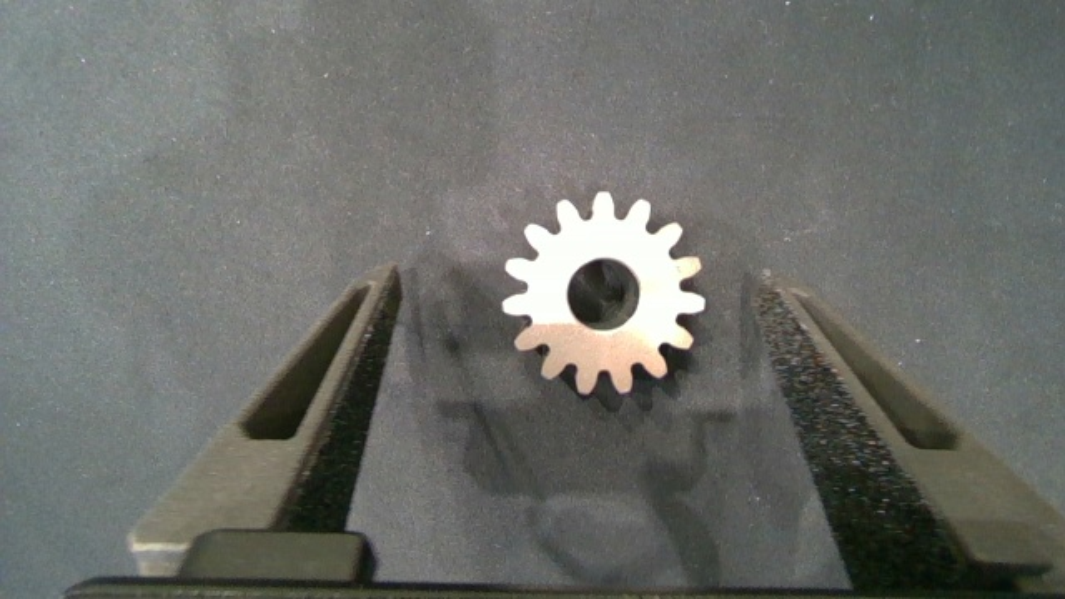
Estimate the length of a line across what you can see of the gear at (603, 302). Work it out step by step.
True size ≈ 3.8 cm
Edge pixels: (599, 193), (606, 371)
Size in pixels = √((606 - 599)² + (371 - 193)²) = 178 px
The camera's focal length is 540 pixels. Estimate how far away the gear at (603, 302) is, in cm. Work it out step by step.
Distance = focal length · true size / size in pixels = 540 · 3.8 / 178 = 11.5 cm
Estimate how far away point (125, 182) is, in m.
0.136
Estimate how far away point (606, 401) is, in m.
0.140
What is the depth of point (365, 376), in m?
0.097
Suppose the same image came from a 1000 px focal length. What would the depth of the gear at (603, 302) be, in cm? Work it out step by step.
Distance = focal length · true size / size in pixels = 1000 · 3.8 / 178 = 21.3 cm
